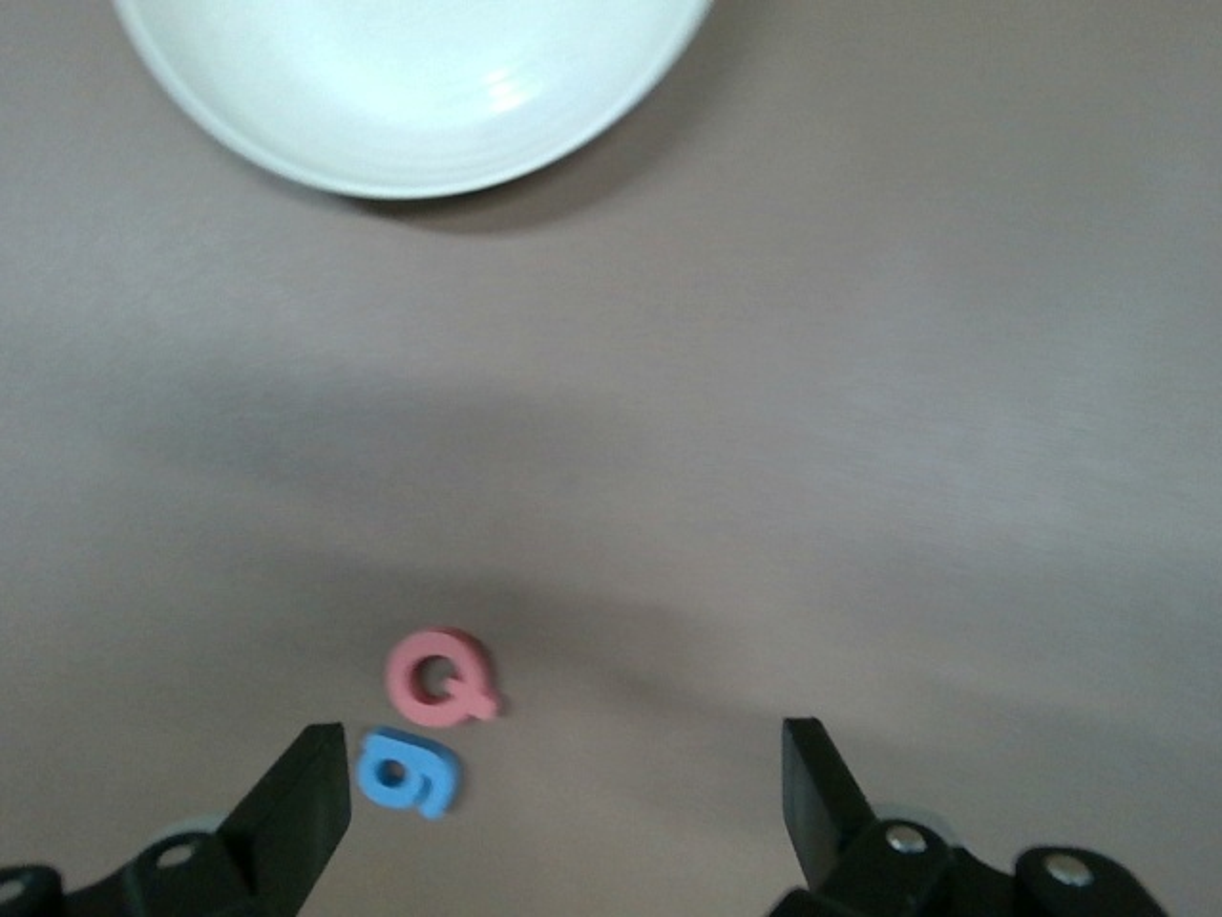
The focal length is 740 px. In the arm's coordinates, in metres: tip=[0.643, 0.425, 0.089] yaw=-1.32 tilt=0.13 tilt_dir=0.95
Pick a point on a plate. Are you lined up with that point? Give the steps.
Plate: at (350, 96)
Where the gripper would land: (603, 632)
Error right in the image ≈ -0.082 m
Error up in the image ≈ 0.183 m
Image right, in the arm's axes = (cos(yaw), sin(yaw)) = (cos(-1.32), sin(-1.32)) = (0.248, -0.969)
Image up, in the arm's axes = (-sin(yaw), cos(yaw)) = (0.969, 0.248)
Move = error right × image right + error up × image up = -0.082 × (0.248, -0.969) + 0.183 × (0.969, 0.248) = (0.157, 0.125) m
Target = tip + move = (0.643, 0.425) + (0.157, 0.125) = (0.800, 0.550) m
Distance to move = √(0.157² + 0.125²) = 0.201 m
Lined up (within 0.02 m)? 0.201 ≥ 0.02, so no
